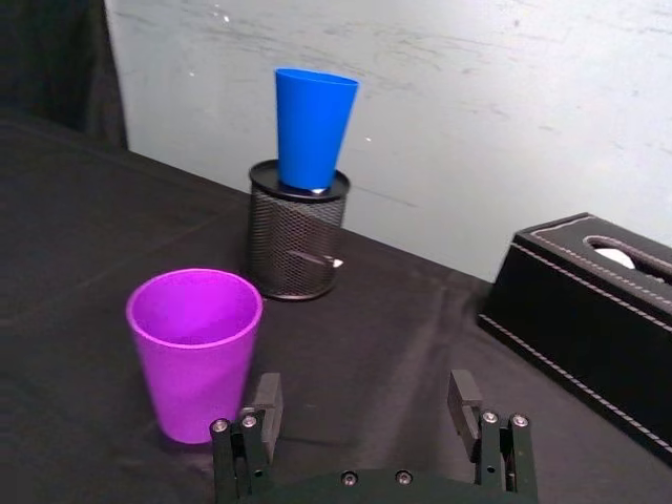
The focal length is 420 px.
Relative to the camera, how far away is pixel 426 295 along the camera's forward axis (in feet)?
1.30

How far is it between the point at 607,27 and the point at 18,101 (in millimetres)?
979

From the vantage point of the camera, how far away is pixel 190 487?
0.21 metres

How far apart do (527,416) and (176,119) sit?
0.89 meters

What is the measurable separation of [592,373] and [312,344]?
0.20m

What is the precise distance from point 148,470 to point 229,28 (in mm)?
773

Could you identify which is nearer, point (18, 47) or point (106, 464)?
point (106, 464)

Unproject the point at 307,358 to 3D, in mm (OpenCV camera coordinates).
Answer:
(-20, 76, 298)

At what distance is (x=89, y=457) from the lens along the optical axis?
0.21m

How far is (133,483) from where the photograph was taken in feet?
0.67

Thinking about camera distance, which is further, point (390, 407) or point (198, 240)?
point (198, 240)

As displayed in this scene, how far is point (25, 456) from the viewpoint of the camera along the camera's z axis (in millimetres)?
206

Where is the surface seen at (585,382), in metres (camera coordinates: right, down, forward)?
(0.184, 0.096, 0.302)

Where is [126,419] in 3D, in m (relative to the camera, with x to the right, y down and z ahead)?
(-0.118, 0.094, 0.231)

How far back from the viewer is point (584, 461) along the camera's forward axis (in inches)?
10.24

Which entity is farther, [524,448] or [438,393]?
[438,393]

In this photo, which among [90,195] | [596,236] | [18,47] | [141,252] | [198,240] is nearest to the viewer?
[596,236]

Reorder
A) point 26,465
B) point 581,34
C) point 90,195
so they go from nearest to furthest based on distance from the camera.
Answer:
point 26,465
point 90,195
point 581,34

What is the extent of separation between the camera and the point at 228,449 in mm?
131

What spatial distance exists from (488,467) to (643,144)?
0.59m

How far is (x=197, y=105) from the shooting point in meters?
0.87

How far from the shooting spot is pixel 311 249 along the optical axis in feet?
1.10

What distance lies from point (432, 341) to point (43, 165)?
50.9cm
